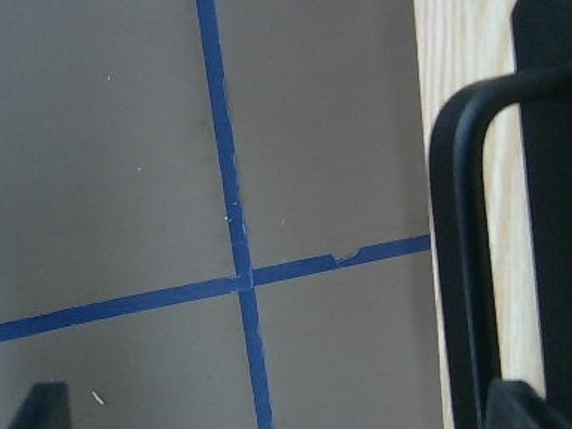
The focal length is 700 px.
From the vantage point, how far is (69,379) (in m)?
0.38

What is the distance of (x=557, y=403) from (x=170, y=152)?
232mm

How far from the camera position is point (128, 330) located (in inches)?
15.02

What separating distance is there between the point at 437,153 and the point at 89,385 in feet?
0.93

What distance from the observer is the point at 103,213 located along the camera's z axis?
1.208 feet

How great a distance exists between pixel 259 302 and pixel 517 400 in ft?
0.90

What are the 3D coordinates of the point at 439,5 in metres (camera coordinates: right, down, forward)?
(0.057, -0.078, 0.266)

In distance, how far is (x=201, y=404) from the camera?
1.312 ft

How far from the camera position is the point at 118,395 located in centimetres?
38.5

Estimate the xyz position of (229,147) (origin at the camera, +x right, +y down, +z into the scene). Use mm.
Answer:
(-31, -37, 383)

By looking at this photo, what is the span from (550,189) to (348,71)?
203 millimetres

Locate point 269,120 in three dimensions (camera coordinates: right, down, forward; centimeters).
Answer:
(-0.9, -5.2, 38.8)

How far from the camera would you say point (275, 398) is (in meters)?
0.41

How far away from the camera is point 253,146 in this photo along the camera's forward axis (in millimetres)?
387

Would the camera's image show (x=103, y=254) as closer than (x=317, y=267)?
Yes

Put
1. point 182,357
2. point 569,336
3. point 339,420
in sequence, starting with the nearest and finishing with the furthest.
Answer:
point 569,336
point 182,357
point 339,420

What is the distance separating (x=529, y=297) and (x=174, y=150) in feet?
0.69

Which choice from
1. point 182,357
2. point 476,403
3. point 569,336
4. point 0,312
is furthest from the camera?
point 182,357

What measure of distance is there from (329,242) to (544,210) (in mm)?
201

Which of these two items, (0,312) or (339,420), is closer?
(0,312)

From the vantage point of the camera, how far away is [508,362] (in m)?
0.24

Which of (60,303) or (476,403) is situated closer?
(476,403)

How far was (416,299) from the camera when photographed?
0.43 meters
